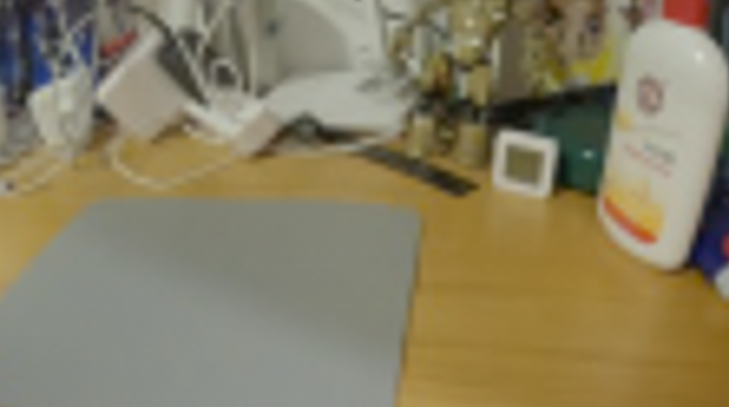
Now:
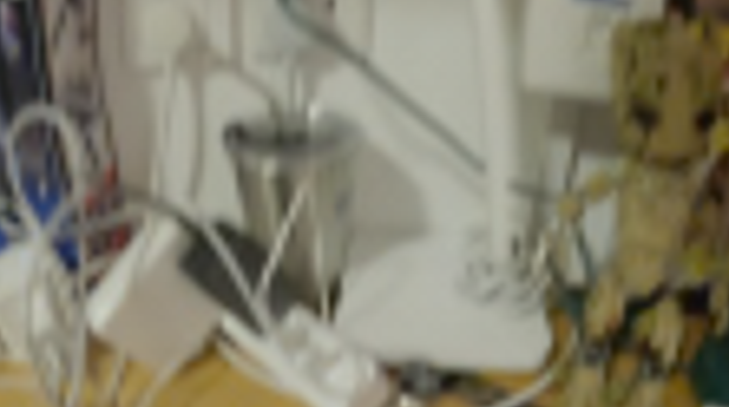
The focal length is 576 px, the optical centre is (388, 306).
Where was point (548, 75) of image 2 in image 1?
out of view
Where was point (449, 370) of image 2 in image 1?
[331, 129]
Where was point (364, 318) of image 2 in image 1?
[282, 100]
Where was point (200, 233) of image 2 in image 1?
[170, 36]
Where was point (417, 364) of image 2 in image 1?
[302, 118]
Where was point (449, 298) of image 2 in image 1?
[346, 93]
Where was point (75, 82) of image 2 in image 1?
out of view
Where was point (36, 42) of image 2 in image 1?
out of view
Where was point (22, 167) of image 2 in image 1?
[68, 23]
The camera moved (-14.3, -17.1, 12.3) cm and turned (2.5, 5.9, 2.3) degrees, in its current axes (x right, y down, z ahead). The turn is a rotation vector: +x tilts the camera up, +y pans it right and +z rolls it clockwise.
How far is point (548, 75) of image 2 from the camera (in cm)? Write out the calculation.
In image 1: out of view, so can't triangulate
Depth ≈ 33.7 cm
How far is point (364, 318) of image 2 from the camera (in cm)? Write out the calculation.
In image 1: (282, 100)
Lens distortion: too large to triangulate
Depth ≈ 37.7 cm
